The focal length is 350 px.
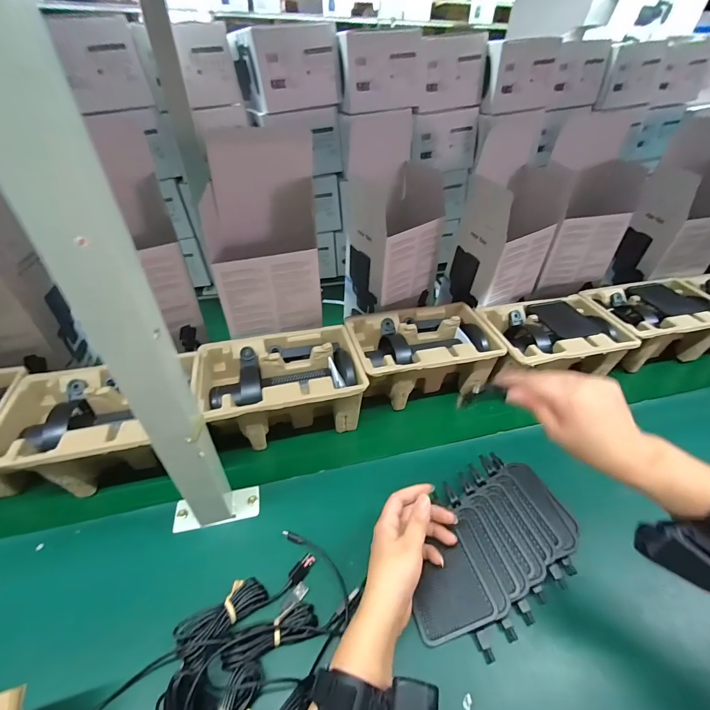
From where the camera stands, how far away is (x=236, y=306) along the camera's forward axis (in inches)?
20.42

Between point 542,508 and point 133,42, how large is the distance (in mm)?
900

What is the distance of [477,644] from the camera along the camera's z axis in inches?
13.43

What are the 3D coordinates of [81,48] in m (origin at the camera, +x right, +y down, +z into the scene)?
(-0.415, -0.465, 0.530)

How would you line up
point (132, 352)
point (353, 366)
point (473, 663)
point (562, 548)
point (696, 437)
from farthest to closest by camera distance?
point (696, 437)
point (353, 366)
point (562, 548)
point (473, 663)
point (132, 352)

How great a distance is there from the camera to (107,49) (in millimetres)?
549

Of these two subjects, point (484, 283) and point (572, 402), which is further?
point (484, 283)

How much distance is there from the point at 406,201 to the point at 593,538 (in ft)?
2.019

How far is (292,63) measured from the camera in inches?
23.69

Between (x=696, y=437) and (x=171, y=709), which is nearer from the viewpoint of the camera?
(x=171, y=709)

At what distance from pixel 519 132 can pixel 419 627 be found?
73.9 centimetres

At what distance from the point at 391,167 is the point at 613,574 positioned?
67.3cm

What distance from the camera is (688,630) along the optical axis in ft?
1.188

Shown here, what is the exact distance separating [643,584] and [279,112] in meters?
0.863

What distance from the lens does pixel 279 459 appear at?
54.6cm

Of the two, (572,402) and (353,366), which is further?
(353,366)

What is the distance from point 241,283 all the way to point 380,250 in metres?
0.225

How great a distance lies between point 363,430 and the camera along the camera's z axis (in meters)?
0.581

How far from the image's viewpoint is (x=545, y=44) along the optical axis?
68.8cm

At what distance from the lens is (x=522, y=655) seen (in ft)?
1.121

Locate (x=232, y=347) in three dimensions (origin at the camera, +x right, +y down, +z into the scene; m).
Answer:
(-0.183, -0.011, 0.523)

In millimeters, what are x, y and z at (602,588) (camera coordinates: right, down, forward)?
(289, 273, 409)

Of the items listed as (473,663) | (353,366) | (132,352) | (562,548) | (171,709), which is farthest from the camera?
(353,366)
